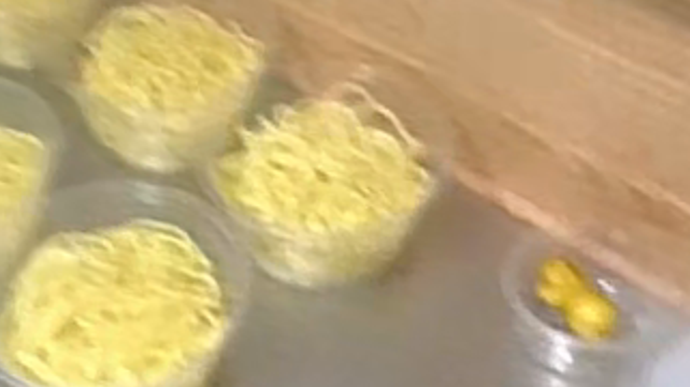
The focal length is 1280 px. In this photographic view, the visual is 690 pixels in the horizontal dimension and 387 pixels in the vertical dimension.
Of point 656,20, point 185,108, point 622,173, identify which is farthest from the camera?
point 185,108

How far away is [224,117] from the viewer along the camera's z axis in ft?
2.974

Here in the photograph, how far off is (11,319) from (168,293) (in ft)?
0.312

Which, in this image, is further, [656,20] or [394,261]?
[394,261]

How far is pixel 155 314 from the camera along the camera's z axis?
750 mm

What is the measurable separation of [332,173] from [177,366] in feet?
0.579

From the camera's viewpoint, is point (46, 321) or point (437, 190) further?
point (437, 190)

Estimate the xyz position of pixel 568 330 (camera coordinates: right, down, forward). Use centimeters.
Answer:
(14.0, 8.6, 81.1)

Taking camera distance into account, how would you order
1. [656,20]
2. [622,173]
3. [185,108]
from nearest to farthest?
1. [656,20]
2. [622,173]
3. [185,108]

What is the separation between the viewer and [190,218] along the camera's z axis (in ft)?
2.462

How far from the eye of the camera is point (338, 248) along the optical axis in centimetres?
81.8

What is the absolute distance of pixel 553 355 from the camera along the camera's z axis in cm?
81.3

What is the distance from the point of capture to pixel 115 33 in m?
0.940

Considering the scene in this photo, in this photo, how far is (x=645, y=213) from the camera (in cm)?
79.8

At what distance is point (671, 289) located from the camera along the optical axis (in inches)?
31.83

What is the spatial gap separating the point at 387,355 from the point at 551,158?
0.559 ft

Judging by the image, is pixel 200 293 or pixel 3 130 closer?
pixel 200 293

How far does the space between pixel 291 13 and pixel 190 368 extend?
324mm

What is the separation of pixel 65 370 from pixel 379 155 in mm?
252

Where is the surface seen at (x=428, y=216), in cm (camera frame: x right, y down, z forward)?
(5.6, 1.5, 86.1)

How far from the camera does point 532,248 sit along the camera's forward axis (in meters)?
0.811

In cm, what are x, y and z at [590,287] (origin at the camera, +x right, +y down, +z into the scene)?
(15.4, 5.9, 81.9)

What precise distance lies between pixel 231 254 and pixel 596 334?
0.237 metres
